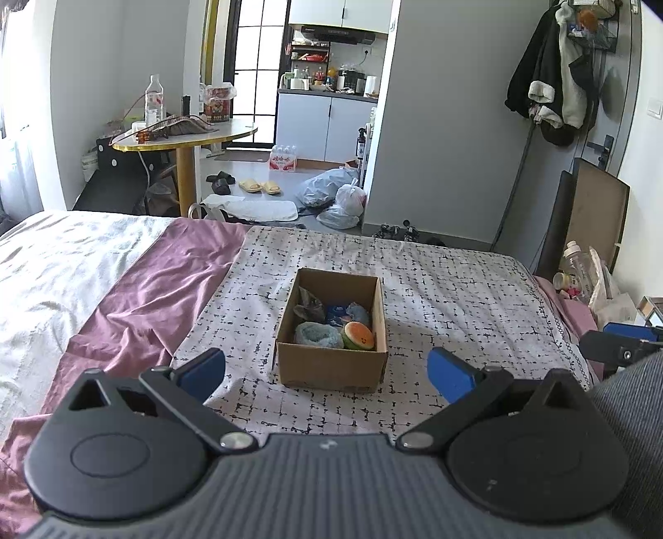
Okay, the open cardboard box seen at x=331, y=365 versus the purple sheet seen at x=136, y=290: which one's closer to the camera?
1: the open cardboard box
2: the purple sheet
1: the open cardboard box
Guess how far the round table seen at x=186, y=137 is from the lens.
1: 0.562 m
2: 0.829 m
2: 0.829 m
I want to know how far the pale blue fluffy roll seen at x=318, y=333 is from the camera.
1: 0.942 m
2: 1.873 m
3: 0.474 m
3: 0.474 m
Guess how far the patterned bedspread seen at x=456, y=282 is from the lens.
1: 1.598 m
2: 0.766 m
2: 0.766 m
